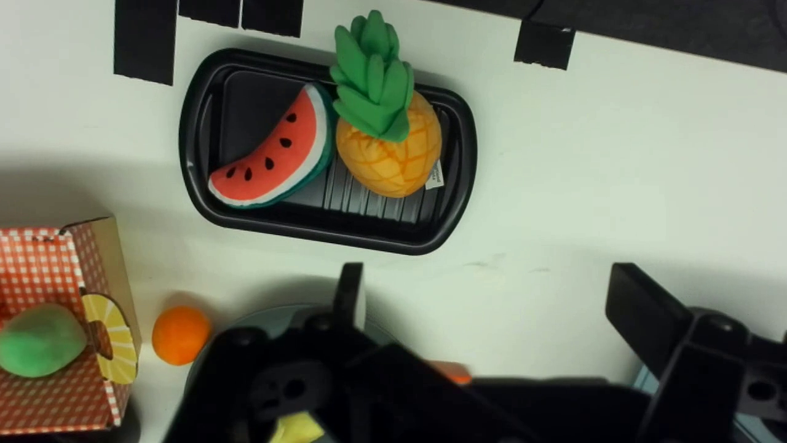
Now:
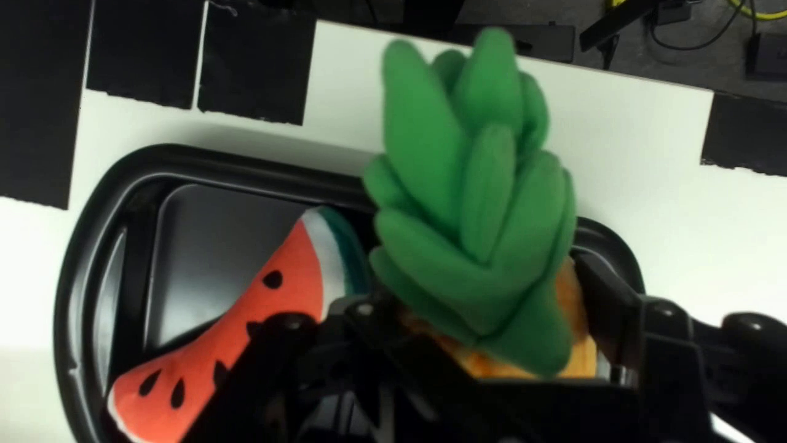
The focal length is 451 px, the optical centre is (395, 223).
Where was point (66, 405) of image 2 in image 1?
[188, 186]
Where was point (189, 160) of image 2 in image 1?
[244, 57]
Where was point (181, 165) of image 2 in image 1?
[239, 59]
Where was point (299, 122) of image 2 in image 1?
[297, 35]
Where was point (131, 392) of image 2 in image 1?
[222, 177]
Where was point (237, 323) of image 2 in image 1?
[275, 139]
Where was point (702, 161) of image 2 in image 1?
[514, 59]
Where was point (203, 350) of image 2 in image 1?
[258, 154]
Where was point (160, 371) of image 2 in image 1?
[235, 167]
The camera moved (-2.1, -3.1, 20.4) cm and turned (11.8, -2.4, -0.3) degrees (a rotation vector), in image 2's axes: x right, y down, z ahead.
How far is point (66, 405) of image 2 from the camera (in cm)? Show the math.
Same point in image 1: (188, 186)
Lens distortion: small
Without the rotation = (188, 186) rotated by (-11.8, 2.4, 0.3) degrees = (210, 278)
Parallax in x = 210 − 66 = 144 px
Pixels from centre = 210 − 395 = -185 px
Depth = (focal length × move right − pixels from centre × move ahead) ÷ parallax = (451 × (-2.1) − (-185) × 20.4) ÷ 144 = (-947.1 − (-3774)) ÷ 144 = 2826.9 ÷ 144 = 19.6 cm
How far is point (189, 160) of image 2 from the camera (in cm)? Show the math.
Same point in image 1: (244, 57)
Lens distortion: small
Without the rotation = (244, 57) rotated by (-11.8, 2.4, 0.3) degrees = (272, 157)
Parallax in x = 272 − 189 = 83 px
Pixels from centre = 272 − 395 = -123 px
Depth = (focal length × move right − pixels from centre × move ahead) ÷ parallax = (451 × (-2.1) − (-123) × 20.4) ÷ 83 = (-947.1 − (-2509.2)) ÷ 83 = 1562.1 ÷ 83 = 18.8 cm
